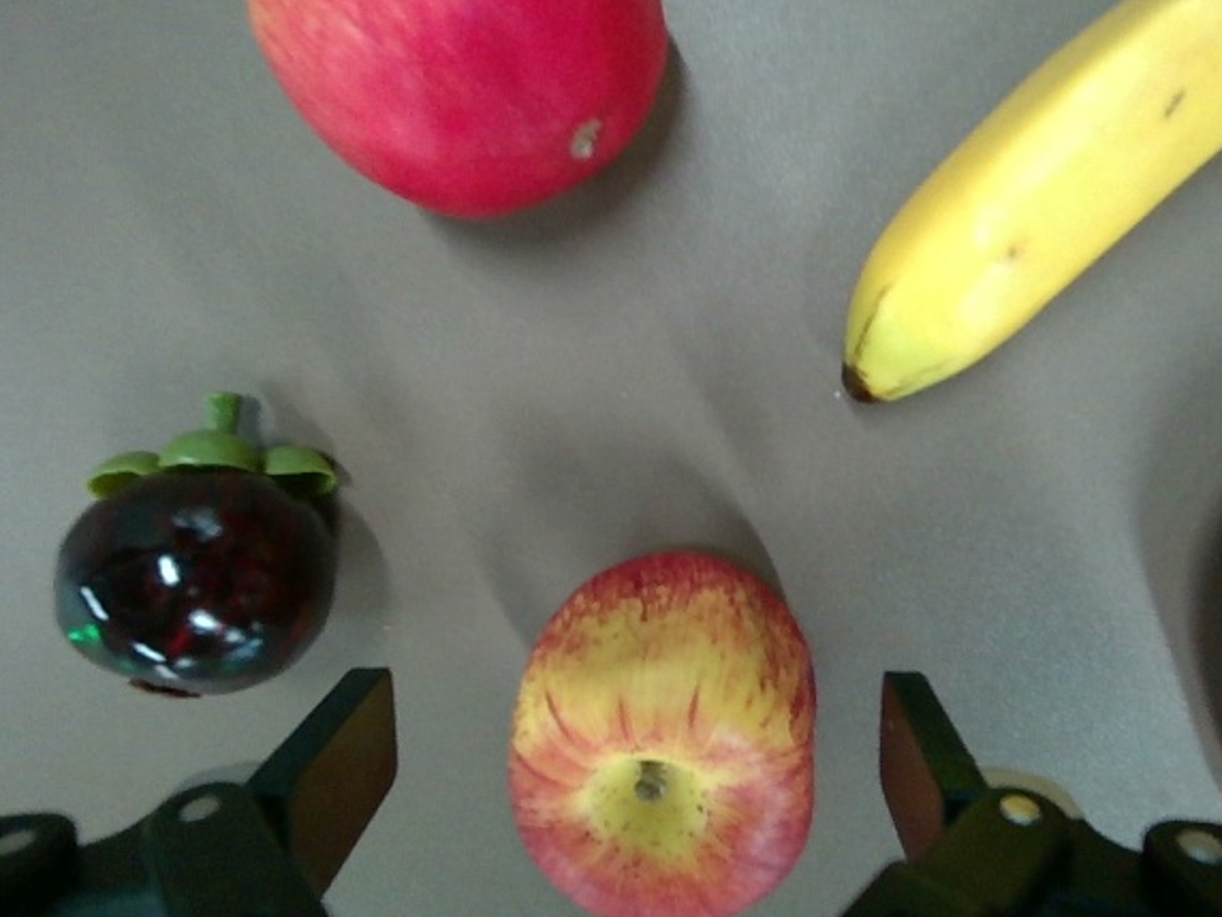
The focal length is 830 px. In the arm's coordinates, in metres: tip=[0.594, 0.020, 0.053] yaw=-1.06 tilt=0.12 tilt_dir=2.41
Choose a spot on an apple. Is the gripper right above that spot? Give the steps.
Apple: at (665, 736)
Spot straight below the gripper: (638, 726)
Gap right in the picture ≈ 0.007 m
Gap up in the picture ≈ 0.002 m
Picture right, in the arm's axes = (cos(yaw), sin(yaw)) = (cos(-1.06), sin(-1.06)) = (0.489, -0.872)
Picture up, in the arm's axes = (-sin(yaw), cos(yaw)) = (0.872, 0.489)
Move = gap right · picture right + gap up · picture up = 0.007 · (0.489, -0.872) + 0.002 · (0.872, 0.489) = (0.005, -0.005) m
New position = tip + move = (0.594, 0.020) + (0.005, -0.005) = (0.599, 0.015) m
Length of the move = √(0.005² + (-0.005)²) = 0.007 m
Lined up (within 0.02 m)? 0.007 < 0.02, so yes
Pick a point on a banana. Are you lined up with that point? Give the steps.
Banana: at (1090, 191)
Spot straight below the gripper: (638, 726)
Gap right in the picture ≈ 0.089 m
Gap up in the picture ≈ 0.104 m
Picture right, in the arm's axes = (cos(yaw), sin(yaw)) = (cos(-1.06), sin(-1.06)) = (0.489, -0.872)
Picture up, in the arm's axes = (-sin(yaw), cos(yaw)) = (0.872, 0.489)
Move = gap right · picture right + gap up · picture up = 0.089 · (0.489, -0.872) + 0.104 · (0.872, 0.489) = (0.134, -0.027) m
New position = tip + move = (0.594, 0.020) + (0.134, -0.027) = (0.728, -0.007) m
Length of the move = √(0.134² + (-0.027)²) = 0.137 m
Lined up (within 0.02 m)? 0.137 ≥ 0.02, so no
